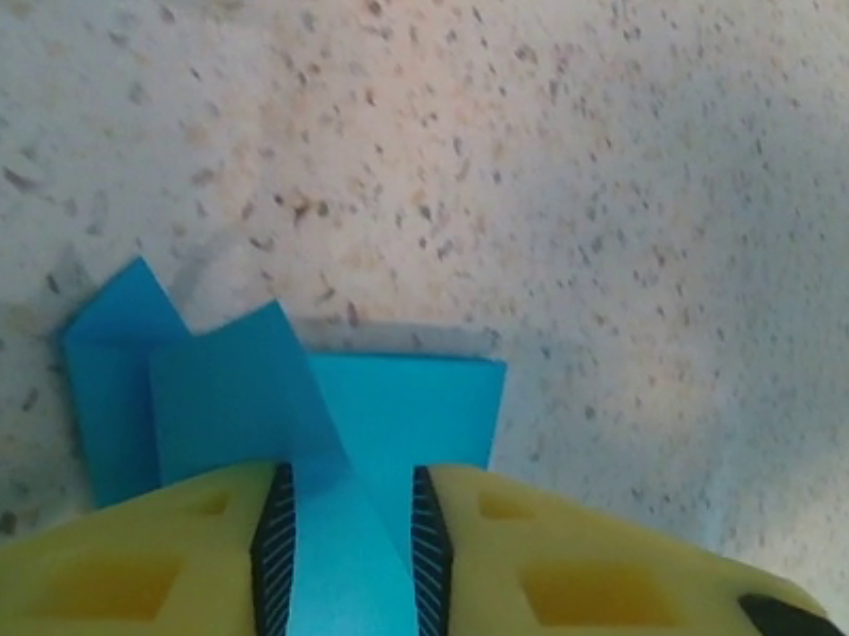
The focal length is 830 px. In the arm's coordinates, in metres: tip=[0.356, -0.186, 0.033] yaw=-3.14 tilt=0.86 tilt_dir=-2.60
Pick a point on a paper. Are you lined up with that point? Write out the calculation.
Paper: pixel (396, 413)
Where the gripper would land if lowered straight down: (318, 487)
Offset right in the picture ≈ 0.031 m
Offset up in the picture ≈ -0.002 m
Picture right, in the arm's axes = (cos(yaw), sin(yaw)) = (cos(-3.14), sin(-3.14)) = (-1.000, -0.002)
Picture up, in the arm's axes = (-sin(yaw), cos(yaw)) = (0.002, -1.000)
Move = offset right × picture right + offset up × picture up = 0.031 × (-1.000, -0.002) + (-0.002) × (0.002, -1.000) = (-0.031, 0.002) m
Goal = tip + move = (0.356, -0.186) + (-0.031, 0.002) = (0.325, -0.184) m
Length of the move = √((-0.031)² + 0.002²) = 0.031 m
Lined up (within 0.02 m)? 0.031 ≥ 0.02, so no
